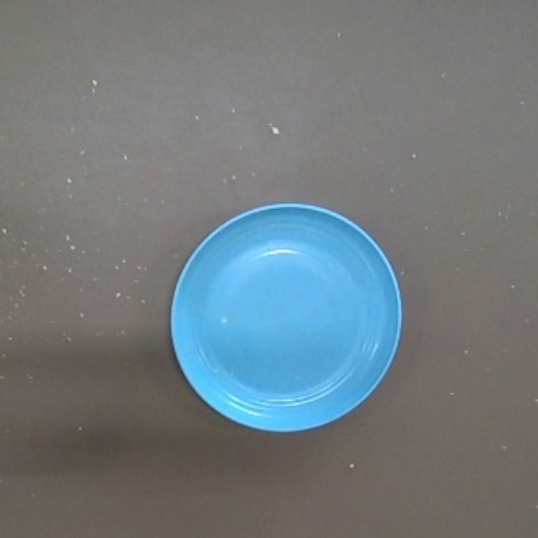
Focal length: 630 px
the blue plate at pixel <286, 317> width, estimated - 20 centimetres.
